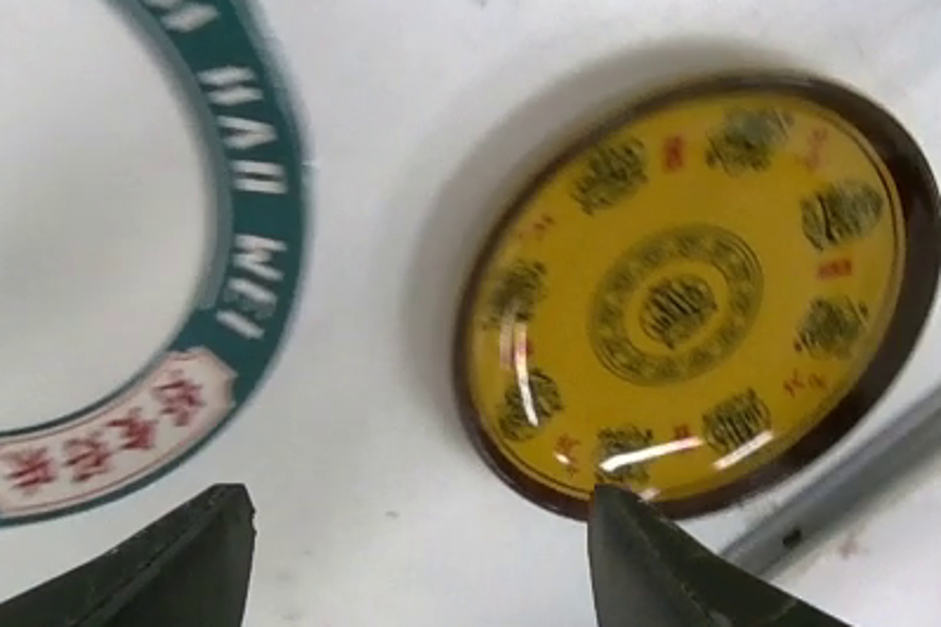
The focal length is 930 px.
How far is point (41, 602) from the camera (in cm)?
9.5
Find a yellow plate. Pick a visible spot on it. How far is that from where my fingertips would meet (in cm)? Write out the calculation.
Where the fingertips would meet: at (413, 503), depth: about 14.9 cm
Yellow plate: at (703, 293), depth: about 27.8 cm
Forward = object depth - fingertip depth = 27.8 - 14.9 = 12.9 cm
Right of the fingertips: about 8.2 cm
Down from the fingertips: about -4.9 cm
Straight-line distance = sqrt(forward^2 + right^2 + down^2) = sqrt(12.9^2 + 8.2^2 + (-4.9)^2) = 16.1 cm
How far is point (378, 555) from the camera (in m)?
0.318
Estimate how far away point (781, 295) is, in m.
0.285
